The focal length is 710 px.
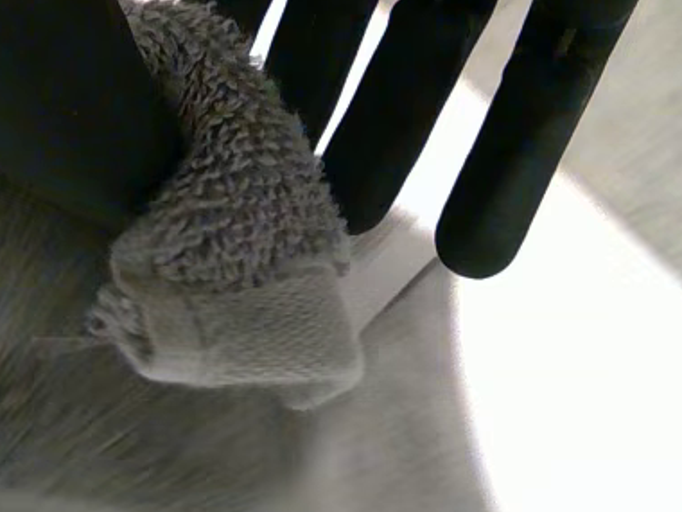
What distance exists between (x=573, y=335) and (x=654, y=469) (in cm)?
7.4

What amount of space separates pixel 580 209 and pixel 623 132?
7.0cm

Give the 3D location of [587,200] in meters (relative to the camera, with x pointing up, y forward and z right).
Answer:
(0.043, 0.567, 0.187)

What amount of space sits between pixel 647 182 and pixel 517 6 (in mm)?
165

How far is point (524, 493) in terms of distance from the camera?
27.0 centimetres

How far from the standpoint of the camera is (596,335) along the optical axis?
403 millimetres

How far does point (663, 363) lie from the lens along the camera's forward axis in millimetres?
439

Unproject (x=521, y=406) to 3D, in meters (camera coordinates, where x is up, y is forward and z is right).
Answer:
(-0.063, 0.306, 0.074)

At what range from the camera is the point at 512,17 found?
0.56 meters

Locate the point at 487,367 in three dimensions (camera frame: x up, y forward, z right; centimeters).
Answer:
(-4.7, 30.8, 6.1)

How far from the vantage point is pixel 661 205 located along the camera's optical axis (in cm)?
56.2

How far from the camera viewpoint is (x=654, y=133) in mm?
544

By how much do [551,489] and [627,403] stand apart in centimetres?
10.9

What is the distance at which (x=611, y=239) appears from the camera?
53.8 centimetres

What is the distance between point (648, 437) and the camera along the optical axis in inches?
14.28

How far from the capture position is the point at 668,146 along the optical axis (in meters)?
0.54
